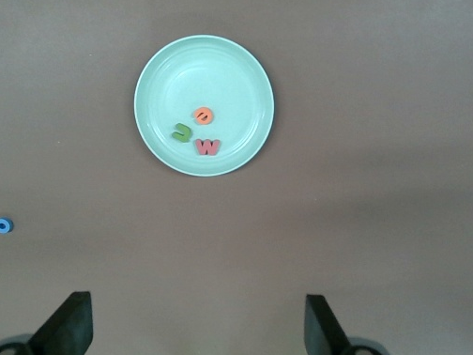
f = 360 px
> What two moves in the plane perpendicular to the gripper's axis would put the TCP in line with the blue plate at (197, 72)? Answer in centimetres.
2.6 centimetres to the left, 15.8 centimetres up.
